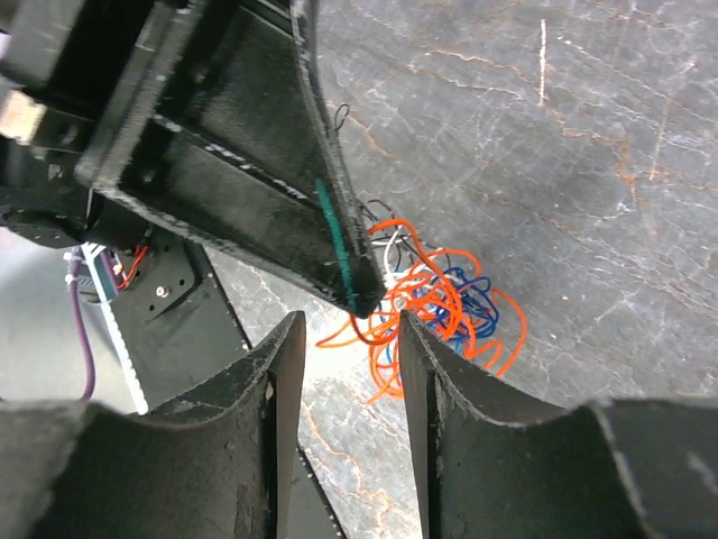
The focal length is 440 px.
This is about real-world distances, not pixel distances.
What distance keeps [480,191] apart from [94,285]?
1.283 feet

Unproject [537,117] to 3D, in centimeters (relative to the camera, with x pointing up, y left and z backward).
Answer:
(10.9, -12.9, -31.1)

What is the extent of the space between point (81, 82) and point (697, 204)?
318mm

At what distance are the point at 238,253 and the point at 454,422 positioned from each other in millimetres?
78

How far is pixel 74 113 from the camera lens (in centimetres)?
9.8

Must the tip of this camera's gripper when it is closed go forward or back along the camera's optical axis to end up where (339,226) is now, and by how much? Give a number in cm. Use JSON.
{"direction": "back", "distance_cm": 2.2}

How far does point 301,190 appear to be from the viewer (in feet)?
0.406

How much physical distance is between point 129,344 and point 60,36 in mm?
376

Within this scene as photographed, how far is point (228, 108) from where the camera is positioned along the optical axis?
11.7 cm

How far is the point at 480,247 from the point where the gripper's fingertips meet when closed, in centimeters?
18.7

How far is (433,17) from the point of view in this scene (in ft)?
1.172

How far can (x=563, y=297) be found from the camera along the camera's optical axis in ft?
0.933

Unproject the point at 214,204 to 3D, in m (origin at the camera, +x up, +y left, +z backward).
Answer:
(0.018, 0.040, -0.123)

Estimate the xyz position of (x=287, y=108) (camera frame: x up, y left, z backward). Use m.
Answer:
(0.044, 0.019, -0.118)

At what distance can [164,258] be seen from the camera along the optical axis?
40.7cm

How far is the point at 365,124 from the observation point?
1.192 ft

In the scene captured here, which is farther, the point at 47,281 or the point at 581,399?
the point at 47,281

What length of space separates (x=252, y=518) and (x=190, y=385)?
33.4 centimetres

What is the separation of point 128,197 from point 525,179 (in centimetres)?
26.8

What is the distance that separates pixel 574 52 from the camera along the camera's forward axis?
30.9cm

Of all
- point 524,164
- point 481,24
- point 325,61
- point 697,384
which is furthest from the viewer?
point 325,61

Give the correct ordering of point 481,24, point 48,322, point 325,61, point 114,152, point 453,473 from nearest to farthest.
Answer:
point 453,473 → point 114,152 → point 481,24 → point 325,61 → point 48,322

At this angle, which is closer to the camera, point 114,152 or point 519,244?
point 114,152

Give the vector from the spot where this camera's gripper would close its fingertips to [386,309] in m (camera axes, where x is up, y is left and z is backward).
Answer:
(-0.011, -0.024, -0.175)

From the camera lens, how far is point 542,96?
1.025 feet

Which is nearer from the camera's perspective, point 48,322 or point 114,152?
point 114,152

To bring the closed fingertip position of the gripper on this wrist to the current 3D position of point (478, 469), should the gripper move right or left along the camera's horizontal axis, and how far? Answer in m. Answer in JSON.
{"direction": "right", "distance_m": 0.018}
